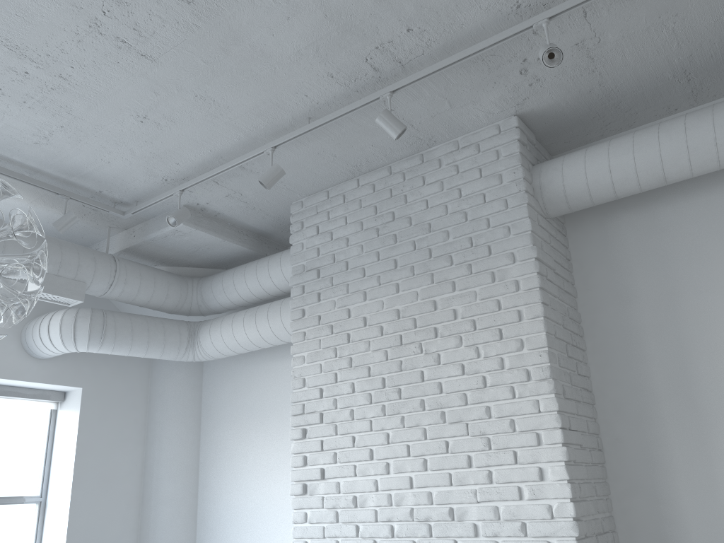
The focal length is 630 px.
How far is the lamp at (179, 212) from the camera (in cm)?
390.2
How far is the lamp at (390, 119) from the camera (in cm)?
304.0
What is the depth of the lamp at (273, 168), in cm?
346.9
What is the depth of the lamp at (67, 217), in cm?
389.9
